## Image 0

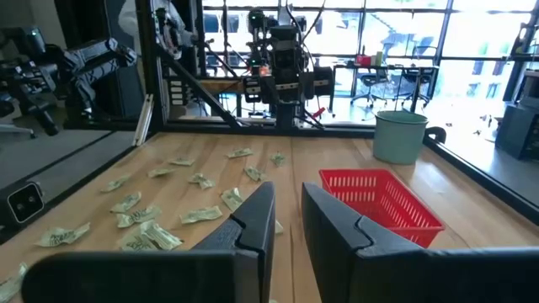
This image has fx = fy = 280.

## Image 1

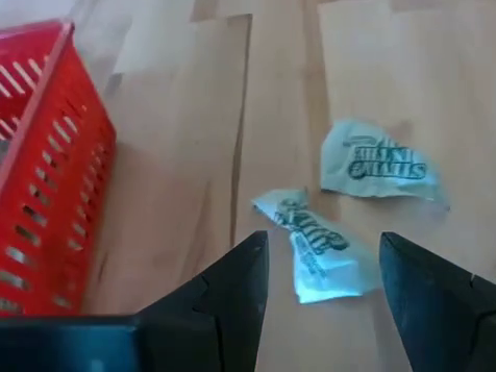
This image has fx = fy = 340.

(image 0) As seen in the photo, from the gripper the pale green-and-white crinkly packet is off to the left.
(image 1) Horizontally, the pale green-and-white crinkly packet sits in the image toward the right.
